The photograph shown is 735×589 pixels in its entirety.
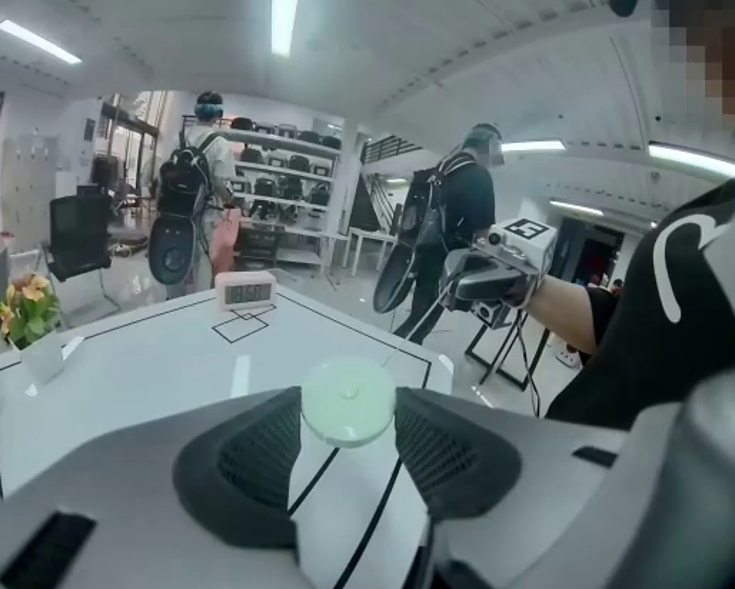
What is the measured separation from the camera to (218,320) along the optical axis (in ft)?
1.270

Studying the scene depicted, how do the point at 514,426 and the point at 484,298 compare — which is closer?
the point at 514,426

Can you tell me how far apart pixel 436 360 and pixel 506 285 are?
271mm

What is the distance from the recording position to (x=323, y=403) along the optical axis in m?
0.099

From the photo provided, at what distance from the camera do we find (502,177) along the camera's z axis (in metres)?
3.333

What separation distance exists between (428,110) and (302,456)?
351.7 cm

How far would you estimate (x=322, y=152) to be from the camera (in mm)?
2734

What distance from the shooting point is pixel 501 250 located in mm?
279

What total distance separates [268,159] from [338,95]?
1395 mm

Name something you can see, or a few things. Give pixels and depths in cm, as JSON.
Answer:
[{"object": "case", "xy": [349, 398], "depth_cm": 10.2}]

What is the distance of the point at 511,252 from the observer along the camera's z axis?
10.53 inches

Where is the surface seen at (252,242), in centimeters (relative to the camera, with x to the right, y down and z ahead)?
(-146.5, -66.8, 248.3)

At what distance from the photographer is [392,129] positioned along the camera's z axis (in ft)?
10.053

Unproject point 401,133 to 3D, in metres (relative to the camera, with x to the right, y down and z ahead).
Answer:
(0.626, -2.736, 3.163)

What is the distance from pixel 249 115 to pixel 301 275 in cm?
285.1

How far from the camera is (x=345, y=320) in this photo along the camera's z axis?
1.759 feet

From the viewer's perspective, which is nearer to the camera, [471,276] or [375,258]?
[471,276]

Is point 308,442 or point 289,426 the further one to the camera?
point 308,442
